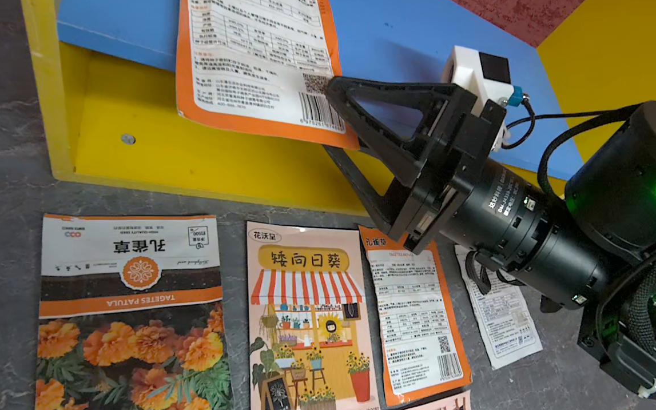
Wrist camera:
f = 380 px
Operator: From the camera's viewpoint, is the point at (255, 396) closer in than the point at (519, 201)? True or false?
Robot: False
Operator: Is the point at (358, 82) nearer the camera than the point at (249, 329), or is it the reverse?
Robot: The point at (358, 82)
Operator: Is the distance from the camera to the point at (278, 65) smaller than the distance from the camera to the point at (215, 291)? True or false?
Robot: True
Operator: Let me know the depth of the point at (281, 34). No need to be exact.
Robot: About 284 millimeters
